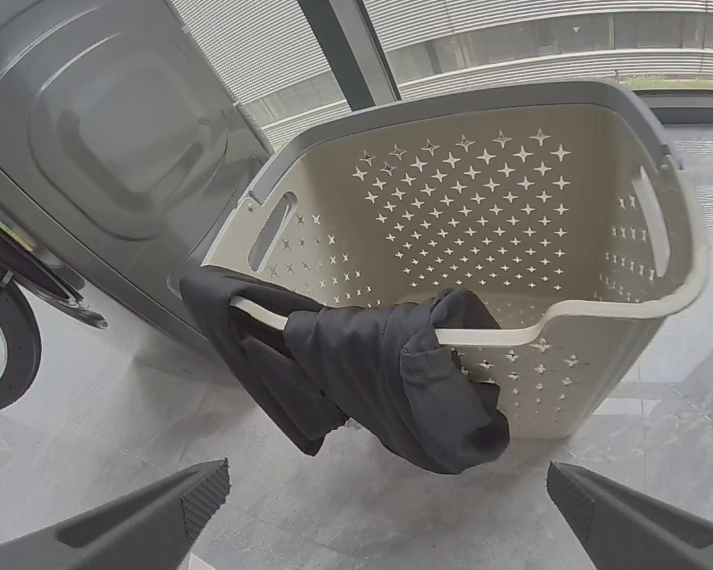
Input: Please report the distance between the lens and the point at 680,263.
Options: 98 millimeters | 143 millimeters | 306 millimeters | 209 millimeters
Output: 143 millimeters
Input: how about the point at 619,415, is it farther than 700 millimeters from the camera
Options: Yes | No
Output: No
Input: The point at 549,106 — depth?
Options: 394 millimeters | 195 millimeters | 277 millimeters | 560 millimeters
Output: 277 millimeters
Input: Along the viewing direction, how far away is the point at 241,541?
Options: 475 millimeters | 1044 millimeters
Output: 475 millimeters
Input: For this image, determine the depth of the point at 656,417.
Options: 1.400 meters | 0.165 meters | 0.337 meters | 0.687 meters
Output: 0.337 meters
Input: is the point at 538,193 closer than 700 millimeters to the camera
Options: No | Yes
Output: Yes
